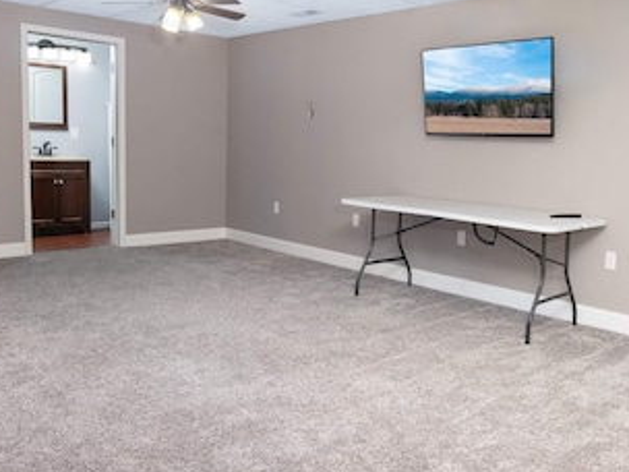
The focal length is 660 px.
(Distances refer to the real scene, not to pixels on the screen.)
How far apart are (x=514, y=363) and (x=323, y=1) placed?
3240mm

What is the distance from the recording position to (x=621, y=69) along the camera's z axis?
402 centimetres

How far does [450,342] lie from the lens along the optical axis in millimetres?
3985

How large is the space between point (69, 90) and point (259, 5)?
12.9 ft

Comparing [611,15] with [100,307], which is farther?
[100,307]

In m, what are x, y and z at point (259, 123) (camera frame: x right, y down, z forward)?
(-0.56, -1.21, 7.17)

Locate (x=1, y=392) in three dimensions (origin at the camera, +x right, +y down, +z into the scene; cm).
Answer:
(-142, 71, 330)

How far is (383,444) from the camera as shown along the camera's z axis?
2.69 m

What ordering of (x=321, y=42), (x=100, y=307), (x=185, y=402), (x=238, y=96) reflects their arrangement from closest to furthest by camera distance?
(x=185, y=402), (x=100, y=307), (x=321, y=42), (x=238, y=96)

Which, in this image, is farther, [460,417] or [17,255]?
[17,255]

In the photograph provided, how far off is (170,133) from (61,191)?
163 cm

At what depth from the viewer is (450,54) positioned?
196 inches

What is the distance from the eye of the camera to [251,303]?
4.91 meters

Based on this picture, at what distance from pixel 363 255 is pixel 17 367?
3121mm

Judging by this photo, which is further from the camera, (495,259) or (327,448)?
(495,259)

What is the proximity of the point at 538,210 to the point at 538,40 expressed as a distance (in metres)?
1.18

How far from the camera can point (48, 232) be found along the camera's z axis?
8001mm

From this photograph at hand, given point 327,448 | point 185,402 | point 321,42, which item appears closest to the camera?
point 327,448

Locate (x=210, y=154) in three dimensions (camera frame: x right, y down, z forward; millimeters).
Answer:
(-1136, -927, 7601)

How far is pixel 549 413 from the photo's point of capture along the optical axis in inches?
116

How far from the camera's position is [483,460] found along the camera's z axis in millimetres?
2538

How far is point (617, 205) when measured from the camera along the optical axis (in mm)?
4126

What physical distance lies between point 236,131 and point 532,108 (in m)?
3.88
